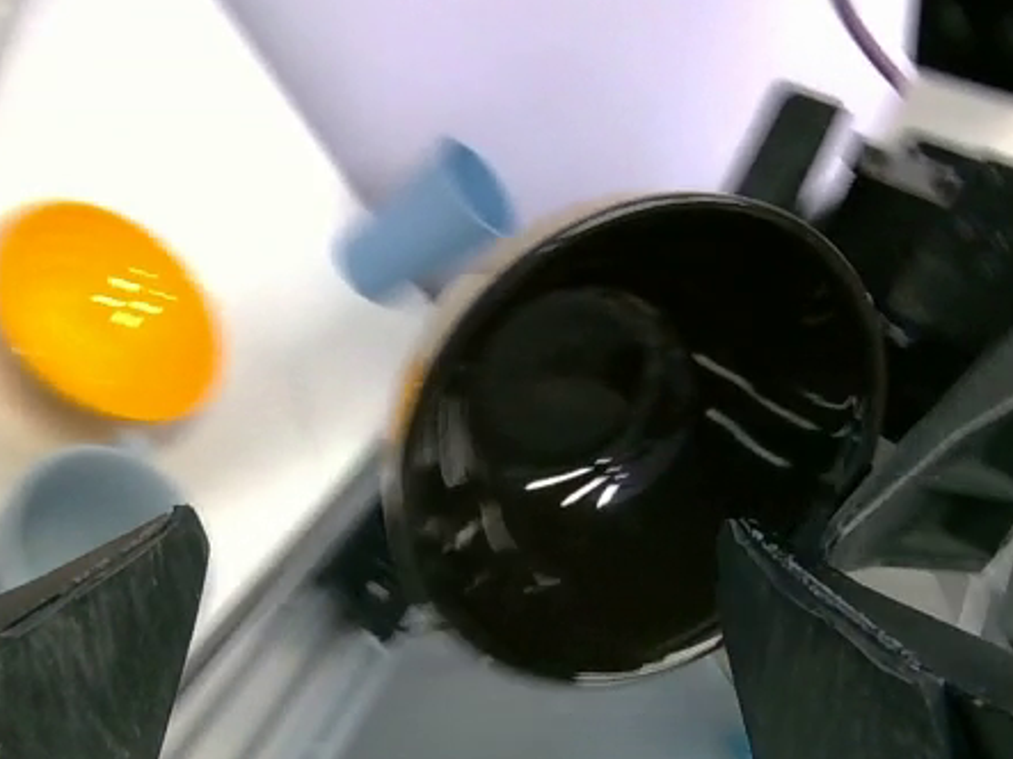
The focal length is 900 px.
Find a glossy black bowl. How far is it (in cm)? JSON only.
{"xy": [661, 376], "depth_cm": 21.9}
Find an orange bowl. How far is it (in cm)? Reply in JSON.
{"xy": [97, 307], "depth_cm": 48.2}
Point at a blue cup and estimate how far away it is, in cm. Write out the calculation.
Pixel: (447, 213)
Edge pixels: (364, 295), (490, 172)
Span in the image = √((490 − 364)² + (295 − 172)²) = 176 px
Physical span ≈ 14.1 cm
Depth = focal length × physical span ÷ span in the image = 900 × 14.1 ÷ 176 = 72.1 cm
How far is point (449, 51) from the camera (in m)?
0.763
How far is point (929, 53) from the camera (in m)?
0.259
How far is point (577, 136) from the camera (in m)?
0.765
